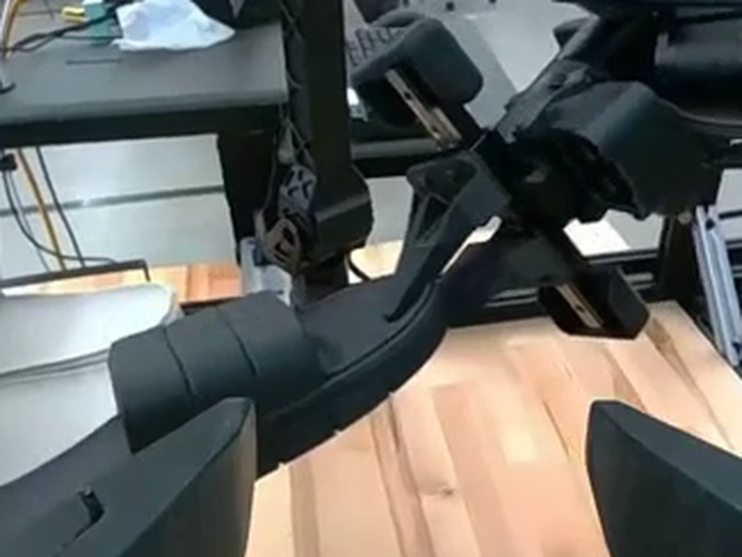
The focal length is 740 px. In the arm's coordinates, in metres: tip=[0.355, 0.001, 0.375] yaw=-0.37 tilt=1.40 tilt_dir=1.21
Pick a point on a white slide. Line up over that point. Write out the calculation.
White slide: pixel (17, 336)
Going straight down, the gripper lands: below the picture
Error right in the picture ~ -0.249 m
Error up in the picture ~ 0.324 m
Picture right, in the arm's axes = (cos(yaw), sin(yaw)) = (cos(-0.37), sin(-0.37)) = (0.932, -0.362)
Picture up, in the arm's axes = (-sin(yaw), cos(yaw)) = (0.362, 0.932)
Move = error right * picture right + error up * picture up = -0.249 * (0.932, -0.362) + 0.324 * (0.362, 0.932) = (-0.115, 0.392) m
Goal = tip + move = (0.355, 0.001) + (-0.115, 0.392) = (0.240, 0.393) m
Distance to move = sqrt((-0.115)**2 + 0.392**2) = 0.409 m
Lined up to begin with (within 0.02 m)? 0.409 >= 0.02, so no
